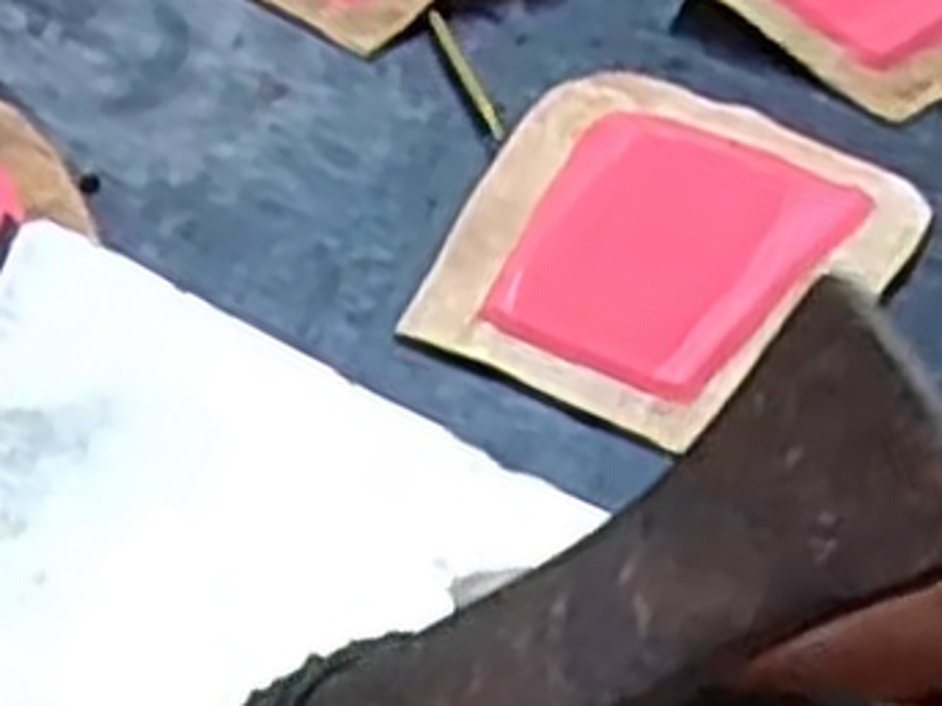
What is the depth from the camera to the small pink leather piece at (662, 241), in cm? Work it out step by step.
Edge pixels: (522, 115), (890, 286)
Real span across the line of sight: about 7.9 cm
Apparent span = sqrt((890 - 522)^2 + (286 - 115)^2) = 406 px
Focal length: about 2020 px
Distance = focal length * real span / apparent span = 2020 * 7.9 / 406 = 39.3 cm
